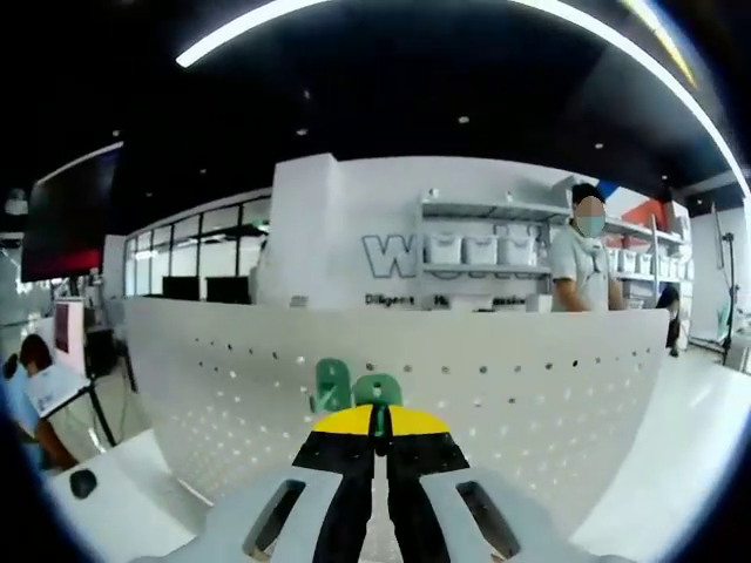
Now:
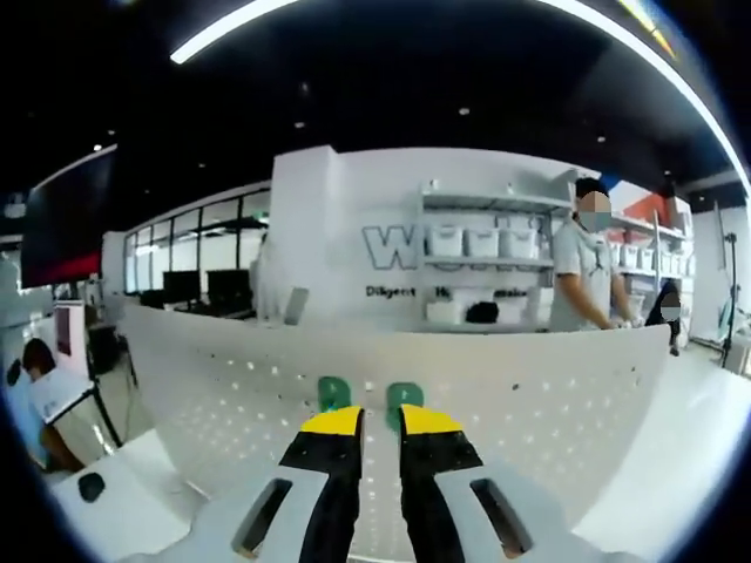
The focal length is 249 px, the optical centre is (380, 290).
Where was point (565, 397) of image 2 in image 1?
[564, 383]
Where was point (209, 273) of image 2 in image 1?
[208, 280]
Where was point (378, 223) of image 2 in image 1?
[377, 232]
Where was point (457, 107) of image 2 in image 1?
[456, 116]
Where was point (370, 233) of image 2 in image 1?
[369, 242]
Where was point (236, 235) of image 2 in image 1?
[236, 242]
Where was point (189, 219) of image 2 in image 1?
[189, 226]
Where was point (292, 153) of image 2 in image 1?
[293, 160]
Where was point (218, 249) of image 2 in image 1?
[218, 256]
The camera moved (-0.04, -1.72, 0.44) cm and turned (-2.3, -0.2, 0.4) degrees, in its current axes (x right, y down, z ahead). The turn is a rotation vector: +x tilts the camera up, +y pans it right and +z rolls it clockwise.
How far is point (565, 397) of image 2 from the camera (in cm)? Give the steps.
Match in image 1: (564, 383)
Lens distortion: too large to triangulate
Estimated depth ≈ 14.0 cm
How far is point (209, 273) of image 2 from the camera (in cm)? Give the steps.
Match in image 1: (208, 280)
Lens distortion: too large to triangulate
Estimated depth ≈ 323.6 cm
